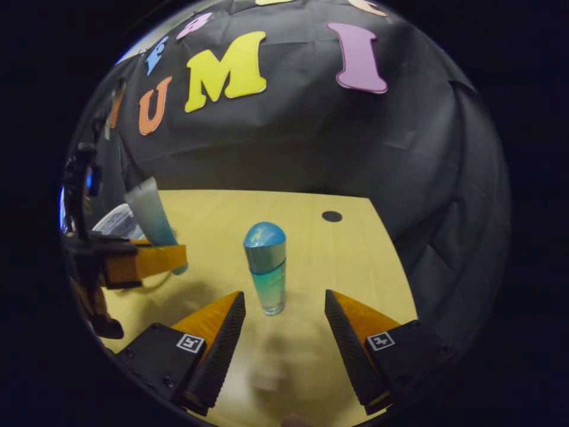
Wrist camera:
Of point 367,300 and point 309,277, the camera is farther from point 309,277.
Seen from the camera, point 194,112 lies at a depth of 600 millimetres.
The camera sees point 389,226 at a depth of 717 millimetres.
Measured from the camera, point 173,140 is 680 millimetres away.
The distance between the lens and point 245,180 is 731 millimetres.
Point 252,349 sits 210 millimetres from the camera.
